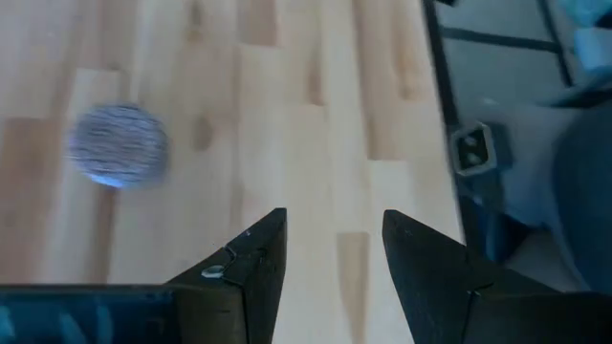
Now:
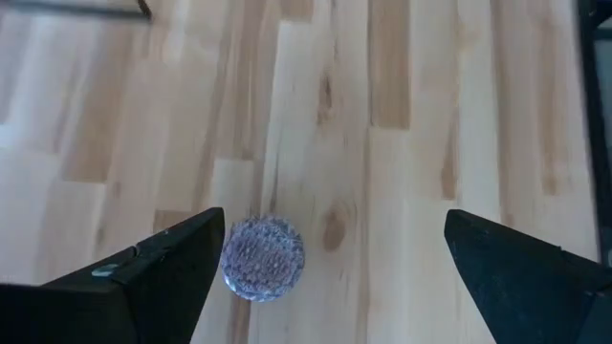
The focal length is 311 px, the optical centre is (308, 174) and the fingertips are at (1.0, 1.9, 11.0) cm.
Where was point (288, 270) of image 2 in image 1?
[145, 150]
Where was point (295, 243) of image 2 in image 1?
[153, 125]
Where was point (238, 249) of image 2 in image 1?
[87, 130]
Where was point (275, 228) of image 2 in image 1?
[131, 111]
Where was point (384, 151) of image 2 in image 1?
[254, 64]
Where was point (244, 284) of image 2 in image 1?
[95, 163]
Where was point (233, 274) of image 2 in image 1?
[83, 154]
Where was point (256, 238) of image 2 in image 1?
[110, 120]
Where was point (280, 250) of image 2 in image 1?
[136, 131]
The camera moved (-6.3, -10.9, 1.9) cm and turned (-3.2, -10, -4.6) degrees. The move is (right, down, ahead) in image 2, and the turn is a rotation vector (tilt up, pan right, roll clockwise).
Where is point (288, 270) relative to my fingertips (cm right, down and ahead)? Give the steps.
Match in image 1: (145, 150)
Lens distortion: small
With the camera's turn undone = (145, 150) rotated by (3.2, 10, 4.6) degrees = (211, 125)
Parallax in y = 125 - 270 = -145 px
Pixels from centre = 125 - 174 = -49 px
Depth = (focal length * move down - pixels from centre * move ahead) / parallax = (311 * (-10.9) - (-49) * 1.9) / (-145) = (-3389.9 - (-93.1)) / (-145) = -3296.8 / (-145) = 22.7 cm
Right of the camera = (x - centre x) * depth / focal length = (288 - 308) * 22.7 / 311 = -1.5 cm
Down from the camera = (y - centre y) * depth / focal length = (270 - 174) * 22.7 / 311 = 7.0 cm
From the fingertips = (right, down, depth) - fingertips = (-1.5, 7.0, 22.7) - (1.0, 1.9, 11.0) = (-2.5, 5.1, 11.7) cm
Is that point where the fingertips would close? no
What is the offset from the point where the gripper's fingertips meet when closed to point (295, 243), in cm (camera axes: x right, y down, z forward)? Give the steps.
Match in image 1: (153, 125)
Lens distortion: small
With the camera's turn undone = (153, 125) rotated by (3.2, 10, 4.6) degrees = (219, 101)
Parallax in y = 101 - 243 = -142 px
Pixels from centre = 101 - 174 = -73 px
Depth = (focal length * move down - pixels from centre * move ahead) / parallax = (311 * (-10.9) - (-73) * 1.9) / (-142) = (-3389.9 - (-138.7)) / (-142) = -3251.2 / (-142) = 22.9 cm
Right of the camera = (x - centre x) * depth / focal length = (295 - 308) * 22.9 / 311 = -1.0 cm
Down from the camera = (y - centre y) * depth / focal length = (243 - 174) * 22.9 / 311 = 5.1 cm
From the fingertips = (right, down, depth) - fingertips = (-1.0, 5.1, 22.9) - (1.0, 1.9, 11.0) = (-2.0, 3.2, 11.9) cm
Is that point where the fingertips would close? no
